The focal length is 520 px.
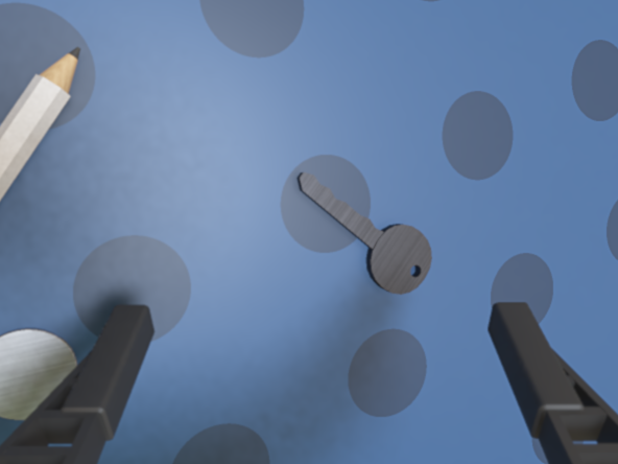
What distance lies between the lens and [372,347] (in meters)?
0.166

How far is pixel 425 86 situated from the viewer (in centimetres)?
16.5

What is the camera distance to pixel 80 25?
128 mm

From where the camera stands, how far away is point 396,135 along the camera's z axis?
0.163 meters

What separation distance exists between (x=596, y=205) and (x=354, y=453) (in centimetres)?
12.9

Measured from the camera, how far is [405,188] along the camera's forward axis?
16.6cm

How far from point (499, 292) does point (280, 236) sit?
0.085 metres

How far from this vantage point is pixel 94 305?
13.5 cm

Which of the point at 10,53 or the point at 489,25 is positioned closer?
the point at 10,53

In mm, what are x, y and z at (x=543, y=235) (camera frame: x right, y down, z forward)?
(86, 1, 189)

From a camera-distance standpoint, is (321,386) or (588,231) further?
(588,231)

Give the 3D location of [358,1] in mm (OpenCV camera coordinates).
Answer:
(15, -68, 154)

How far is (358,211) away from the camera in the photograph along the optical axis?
160 mm

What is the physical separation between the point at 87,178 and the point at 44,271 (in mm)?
25

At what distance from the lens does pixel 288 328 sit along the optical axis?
15.5 centimetres

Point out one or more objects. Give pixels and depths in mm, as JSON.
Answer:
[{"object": "key", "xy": [382, 245], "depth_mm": 160}, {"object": "coin", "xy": [23, 370], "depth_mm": 128}]

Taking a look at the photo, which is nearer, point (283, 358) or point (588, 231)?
point (283, 358)

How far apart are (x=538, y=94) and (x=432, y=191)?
55 mm
